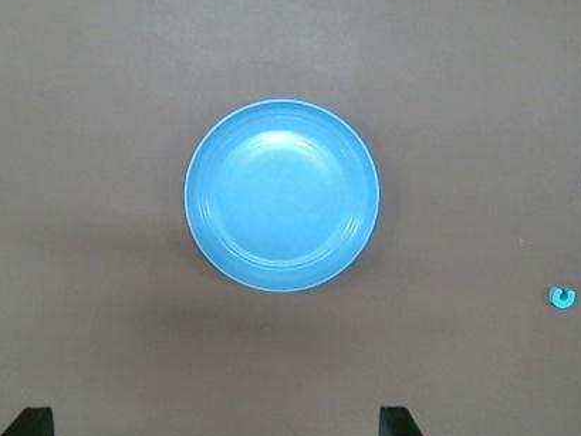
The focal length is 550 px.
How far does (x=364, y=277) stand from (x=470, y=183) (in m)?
0.150

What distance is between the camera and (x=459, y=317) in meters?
0.620

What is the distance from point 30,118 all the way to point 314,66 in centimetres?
29.9

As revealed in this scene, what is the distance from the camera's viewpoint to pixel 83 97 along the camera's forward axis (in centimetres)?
55.2

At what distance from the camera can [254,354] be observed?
0.611m

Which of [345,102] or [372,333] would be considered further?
[372,333]

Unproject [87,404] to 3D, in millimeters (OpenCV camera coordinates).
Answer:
(-230, 210, 608)

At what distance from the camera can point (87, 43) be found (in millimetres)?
544

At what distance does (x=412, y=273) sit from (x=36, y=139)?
0.425 meters

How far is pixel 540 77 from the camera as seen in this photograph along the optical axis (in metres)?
0.583

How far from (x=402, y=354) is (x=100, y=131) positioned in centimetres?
40.8

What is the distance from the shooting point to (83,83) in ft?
1.804

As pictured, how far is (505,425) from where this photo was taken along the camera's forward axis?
0.647 m

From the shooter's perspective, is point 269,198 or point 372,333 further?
point 372,333

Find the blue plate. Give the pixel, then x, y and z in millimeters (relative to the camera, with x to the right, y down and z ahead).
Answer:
[281, 195], at (-10, -24, 577)

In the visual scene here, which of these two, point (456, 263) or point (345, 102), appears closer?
point (345, 102)

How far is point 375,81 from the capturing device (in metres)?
0.571

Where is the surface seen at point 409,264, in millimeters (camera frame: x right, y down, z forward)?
(128, 50, 607)
